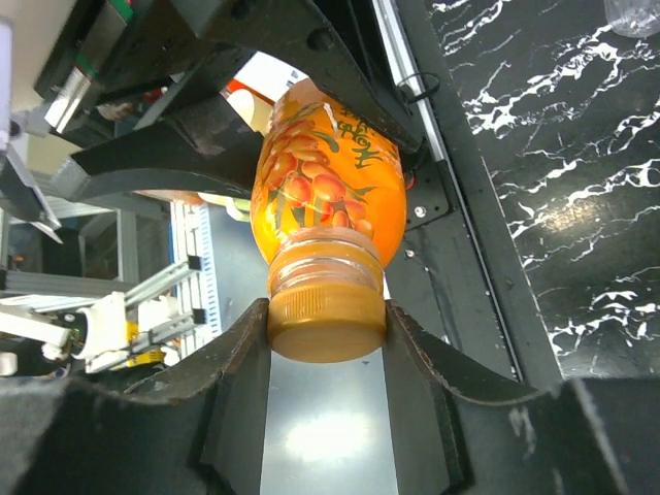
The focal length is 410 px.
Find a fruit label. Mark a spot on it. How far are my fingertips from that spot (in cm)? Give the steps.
Where the fingertips would meet: pixel (329, 304), depth ≈ 14.9 cm
Fruit label: pixel (328, 170), depth ≈ 14.4 cm
Forward = object depth − fingertip depth = 14.4 − 14.9 = -0.5 cm
Right of the fingertips ≈ 0.0 cm
Down from the fingertips ≈ -4.8 cm
Distance = √(forward² + right² + down²) = √((-0.5)² + 0.0² + (-4.8)²) = 4.8 cm
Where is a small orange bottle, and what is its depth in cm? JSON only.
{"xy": [328, 193], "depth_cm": 14.0}
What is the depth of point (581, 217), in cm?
41.0
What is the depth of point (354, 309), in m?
0.122
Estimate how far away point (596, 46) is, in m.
0.425
